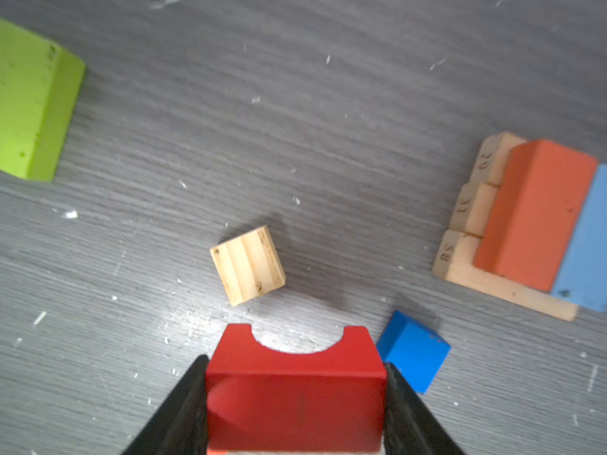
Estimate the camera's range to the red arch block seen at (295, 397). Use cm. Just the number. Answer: 7.9
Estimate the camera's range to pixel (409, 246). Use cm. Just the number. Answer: 13.7
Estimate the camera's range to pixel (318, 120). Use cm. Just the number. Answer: 13.0
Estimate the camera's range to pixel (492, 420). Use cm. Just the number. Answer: 14.8
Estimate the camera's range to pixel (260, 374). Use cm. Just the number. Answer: 7.9
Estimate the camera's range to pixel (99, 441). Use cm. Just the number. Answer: 14.8
